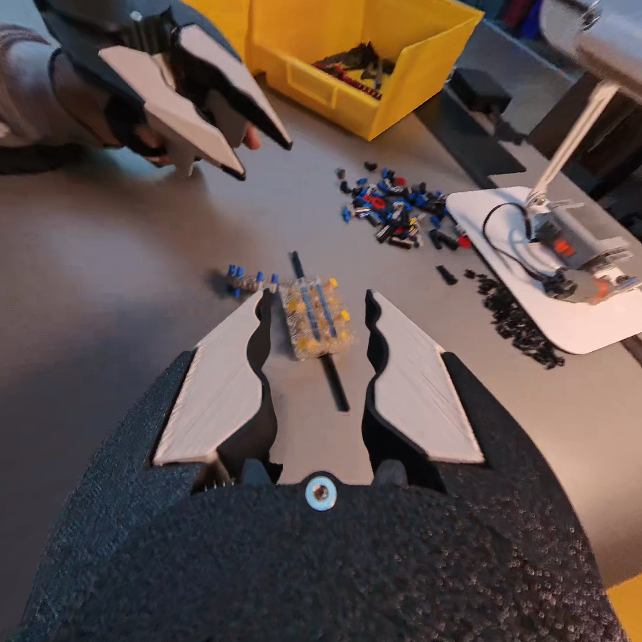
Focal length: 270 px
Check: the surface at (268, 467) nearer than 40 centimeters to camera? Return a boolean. true
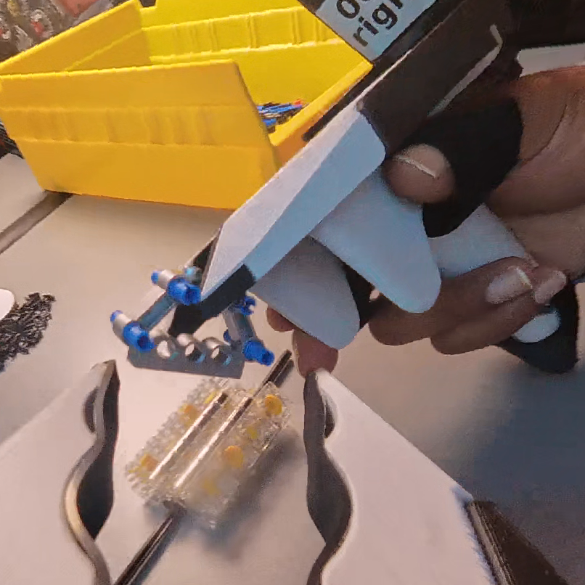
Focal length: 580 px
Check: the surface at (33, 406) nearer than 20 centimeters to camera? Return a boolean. false
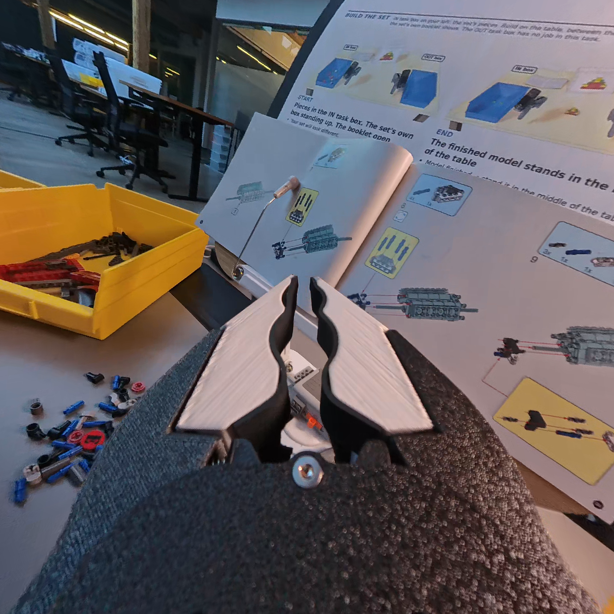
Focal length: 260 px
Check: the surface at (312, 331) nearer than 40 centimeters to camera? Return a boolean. true
